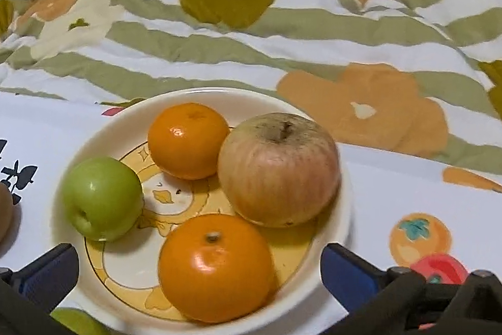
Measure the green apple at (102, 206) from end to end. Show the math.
Actual span: about 5.4 cm
Edges: (102, 157), (102, 240)
Span in pixels = 240 - 157 = 83 px
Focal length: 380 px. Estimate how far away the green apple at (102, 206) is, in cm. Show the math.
Distance = focal length * actual span / span in pixels = 380 * 5.4 / 83 = 24.7 cm
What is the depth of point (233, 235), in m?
0.188
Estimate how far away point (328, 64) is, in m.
0.639
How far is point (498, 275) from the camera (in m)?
0.187
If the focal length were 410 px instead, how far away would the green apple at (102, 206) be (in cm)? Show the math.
Distance = focal length * actual span / span in pixels = 410 * 5.4 / 83 = 26.7 cm
